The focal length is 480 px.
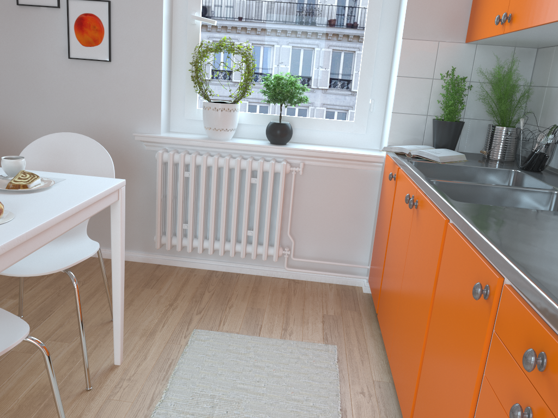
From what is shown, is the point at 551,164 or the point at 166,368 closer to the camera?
the point at 166,368

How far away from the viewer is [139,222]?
9.72ft

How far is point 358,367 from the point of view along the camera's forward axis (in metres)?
2.08

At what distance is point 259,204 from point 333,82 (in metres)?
0.83

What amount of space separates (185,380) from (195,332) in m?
0.36

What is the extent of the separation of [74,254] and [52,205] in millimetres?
497

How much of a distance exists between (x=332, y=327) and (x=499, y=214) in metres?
1.26

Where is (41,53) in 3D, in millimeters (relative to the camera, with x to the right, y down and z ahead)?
(-1276, -860, 2765)

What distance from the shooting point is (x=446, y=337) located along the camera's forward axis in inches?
50.9

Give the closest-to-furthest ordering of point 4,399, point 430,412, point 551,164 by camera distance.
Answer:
point 430,412, point 4,399, point 551,164

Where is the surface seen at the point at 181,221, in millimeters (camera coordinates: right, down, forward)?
(-482, 105, 2791)

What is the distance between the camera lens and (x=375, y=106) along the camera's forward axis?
9.27 ft

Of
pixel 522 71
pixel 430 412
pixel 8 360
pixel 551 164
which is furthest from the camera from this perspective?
pixel 522 71

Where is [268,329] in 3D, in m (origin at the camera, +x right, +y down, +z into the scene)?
(0.02, 0.61, 2.33)

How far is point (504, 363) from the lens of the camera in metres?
0.93

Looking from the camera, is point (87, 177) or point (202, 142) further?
point (202, 142)

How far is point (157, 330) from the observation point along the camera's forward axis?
225 centimetres

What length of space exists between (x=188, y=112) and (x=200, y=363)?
1537mm

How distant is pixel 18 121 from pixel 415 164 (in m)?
2.28

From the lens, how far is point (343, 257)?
9.46 ft

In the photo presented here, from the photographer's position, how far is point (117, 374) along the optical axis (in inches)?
75.0

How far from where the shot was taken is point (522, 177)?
2.06 meters

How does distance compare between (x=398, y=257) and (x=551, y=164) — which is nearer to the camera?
(x=398, y=257)
